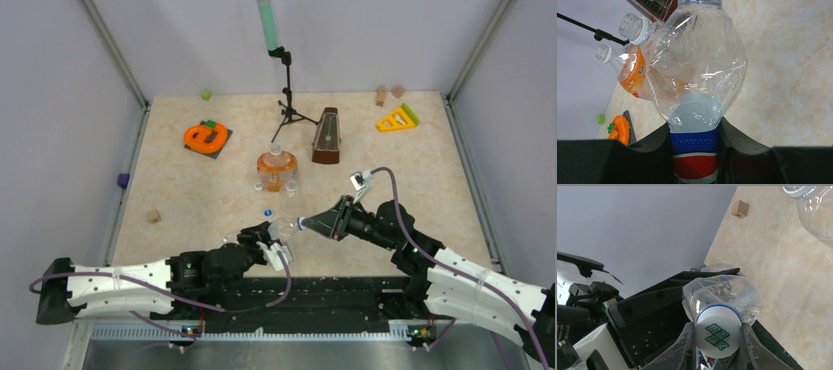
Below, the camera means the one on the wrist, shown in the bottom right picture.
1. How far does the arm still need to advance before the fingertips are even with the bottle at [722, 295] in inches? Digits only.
1.8
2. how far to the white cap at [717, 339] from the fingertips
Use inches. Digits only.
0.3
